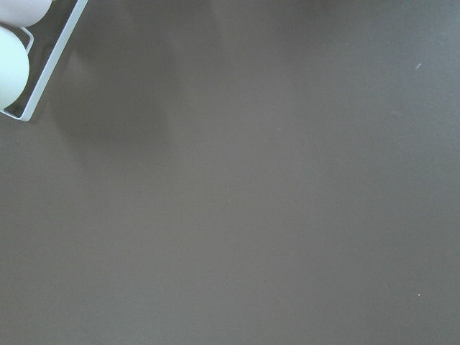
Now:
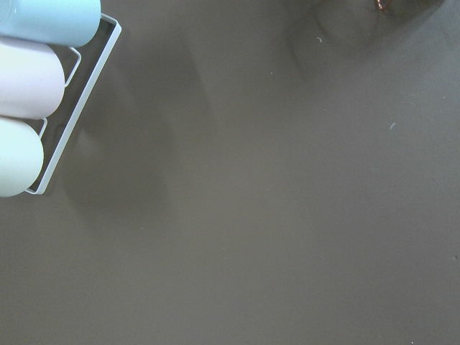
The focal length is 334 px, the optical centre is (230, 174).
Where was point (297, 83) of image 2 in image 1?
[318, 11]
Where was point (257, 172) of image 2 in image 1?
[268, 109]
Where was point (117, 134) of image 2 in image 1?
[113, 59]
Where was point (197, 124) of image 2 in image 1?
[204, 52]
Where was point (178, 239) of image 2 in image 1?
[178, 179]
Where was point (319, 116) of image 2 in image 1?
[340, 51]
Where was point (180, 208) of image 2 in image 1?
[182, 145]
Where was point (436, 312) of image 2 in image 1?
[448, 267]
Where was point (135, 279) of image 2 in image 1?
[130, 220]
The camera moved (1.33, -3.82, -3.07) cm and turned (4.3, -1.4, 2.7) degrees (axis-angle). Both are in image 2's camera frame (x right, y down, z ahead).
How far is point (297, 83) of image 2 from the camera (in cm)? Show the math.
Match in image 1: (318, 11)
Lens distortion: small
Without the rotation = (318, 11) rotated by (-4.3, 1.4, -2.7) degrees = (317, 36)
Shift in y = 36 - 83 = -47 px
Pixels from centre = 36 - 174 = -138 px
Depth = (focal length · move down - pixels from centre · move ahead) / shift = (334 · (-3.82) - (-138) · (-3.07)) / (-47) = (-1275.88 - 423.66) / (-47) = -1699.54 / (-47) = 36.2 cm
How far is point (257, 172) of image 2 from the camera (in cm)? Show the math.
Match in image 1: (268, 109)
Lens distortion: small
Without the rotation = (268, 109) rotated by (-4.3, 1.4, -2.7) degrees = (273, 133)
Shift in y = 133 - 172 = -39 px
Pixels from centre = 133 - 174 = -41 px
Depth = (focal length · move down - pixels from centre · move ahead) / shift = (334 · (-3.82) - (-41) · (-3.07)) / (-39) = (-1275.88 - 125.87) / (-39) = -1401.75 / (-39) = 35.9 cm
